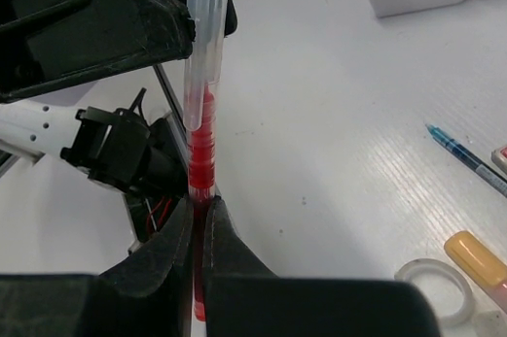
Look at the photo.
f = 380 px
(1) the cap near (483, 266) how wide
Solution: 2.4 centimeters
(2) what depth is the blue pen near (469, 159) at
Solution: 32.4 centimeters
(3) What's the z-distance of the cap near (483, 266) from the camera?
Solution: 28.3 centimeters
